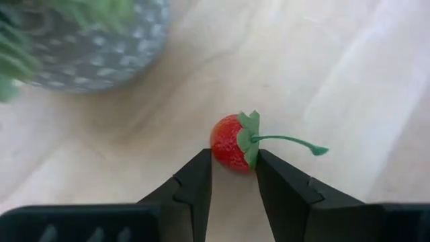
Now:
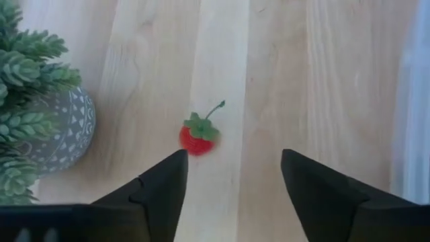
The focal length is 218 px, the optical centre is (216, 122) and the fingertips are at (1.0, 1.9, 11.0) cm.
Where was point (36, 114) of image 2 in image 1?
out of view
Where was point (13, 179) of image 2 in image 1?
out of view
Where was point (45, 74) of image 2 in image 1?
out of view
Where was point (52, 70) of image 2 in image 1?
out of view
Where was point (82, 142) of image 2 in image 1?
[124, 73]
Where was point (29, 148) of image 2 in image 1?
[43, 28]
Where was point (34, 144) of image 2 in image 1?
[56, 27]
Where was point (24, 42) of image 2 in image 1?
out of view
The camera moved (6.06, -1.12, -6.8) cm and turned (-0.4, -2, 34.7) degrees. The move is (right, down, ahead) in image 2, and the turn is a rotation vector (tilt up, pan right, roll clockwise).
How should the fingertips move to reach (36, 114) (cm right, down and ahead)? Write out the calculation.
Match in image 1: out of view, so can't triangulate
Estimated depth ≈ 11.7 cm
Right of the camera ≈ -9.8 cm
Down from the camera ≈ -0.5 cm
Offset = (right, down, depth) - fingertips = (-9.8, -0.5, 11.7) - (1.0, 1.9, 11.0) = (-10.8, -2.4, 0.7) cm
Is that point where the fingertips would close? no
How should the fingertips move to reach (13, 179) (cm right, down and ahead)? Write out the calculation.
Match in image 1: out of view, so can't triangulate
Estimated depth ≈ 11.3 cm
Right of the camera = (x - centre x) * depth / focal length = (13 - 216) * 11.3 / 218 = -10.5 cm
Down from the camera = (y - centre y) * depth / focal length = (179 - 122) * 11.3 / 218 = 3.0 cm
Offset = (right, down, depth) - fingertips = (-10.5, 3.0, 11.3) - (1.0, 1.9, 11.0) = (-11.5, 1.1, 0.3) cm
Is that point where the fingertips would close? no
